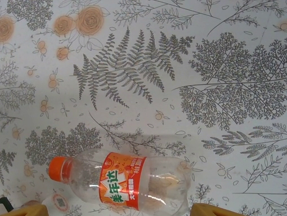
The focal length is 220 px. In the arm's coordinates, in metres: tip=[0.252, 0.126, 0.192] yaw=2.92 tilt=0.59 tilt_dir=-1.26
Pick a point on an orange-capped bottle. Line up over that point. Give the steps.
Orange-capped bottle: at (123, 180)
Where the gripper would land: (167, 169)
Gap right in the image ≈ -0.037 m
Gap up in the image ≈ -0.005 m
Image right, in the arm's axes = (cos(yaw), sin(yaw)) = (cos(2.92), sin(2.92)) = (-0.976, 0.220)
Image up, in the arm's axes = (-sin(yaw), cos(yaw)) = (-0.220, -0.976)
Move = gap right * image right + gap up * image up = -0.037 * (-0.976, 0.220) + (-0.005) * (-0.220, -0.976) = (0.037, -0.003) m
Goal = tip + move = (0.252, 0.126) + (0.037, -0.003) = (0.289, 0.123) m
Distance to move = sqrt(0.037^2 + (-0.003)^2) = 0.037 m
Already lined up (within 0.02 m)? 0.037 >= 0.02, so no
